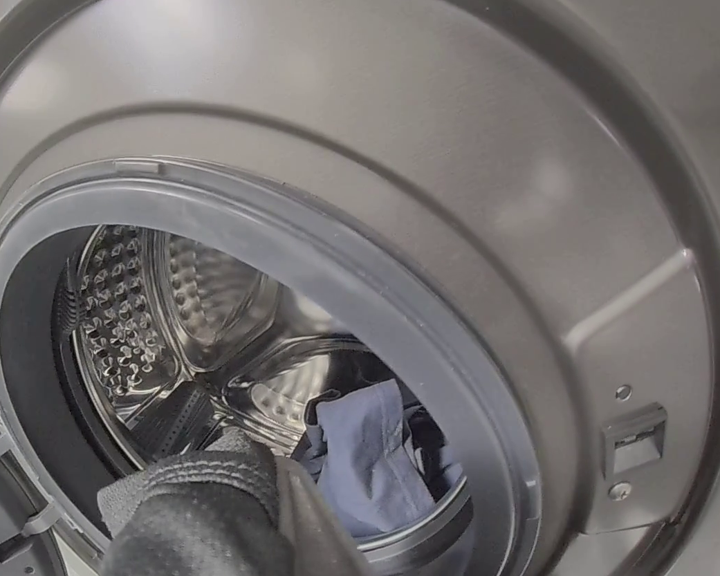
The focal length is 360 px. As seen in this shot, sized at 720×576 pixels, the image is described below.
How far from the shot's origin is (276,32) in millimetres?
77

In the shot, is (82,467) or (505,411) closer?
(505,411)

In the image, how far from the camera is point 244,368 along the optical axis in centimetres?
48.9

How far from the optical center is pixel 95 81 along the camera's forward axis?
3.44 inches

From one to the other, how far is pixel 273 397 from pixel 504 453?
446mm

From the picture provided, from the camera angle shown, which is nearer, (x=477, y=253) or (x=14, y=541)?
(x=477, y=253)

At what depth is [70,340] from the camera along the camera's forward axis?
8.71 inches

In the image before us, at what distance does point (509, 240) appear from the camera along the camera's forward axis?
3.54 inches

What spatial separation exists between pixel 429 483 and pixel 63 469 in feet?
1.039

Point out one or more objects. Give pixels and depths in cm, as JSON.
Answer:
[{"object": "steel drum", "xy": [176, 321], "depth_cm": 49.3}]

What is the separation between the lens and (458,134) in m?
0.082

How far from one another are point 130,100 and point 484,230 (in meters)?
0.112

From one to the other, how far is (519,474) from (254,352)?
407mm

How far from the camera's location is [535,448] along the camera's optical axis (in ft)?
0.346

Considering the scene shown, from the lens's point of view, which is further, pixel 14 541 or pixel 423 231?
pixel 14 541

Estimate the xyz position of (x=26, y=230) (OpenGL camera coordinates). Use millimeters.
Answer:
(-138, 24, -107)

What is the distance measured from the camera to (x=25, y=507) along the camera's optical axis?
7.33 inches

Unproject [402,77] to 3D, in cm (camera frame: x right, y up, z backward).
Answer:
(1.2, 4.9, -7.8)
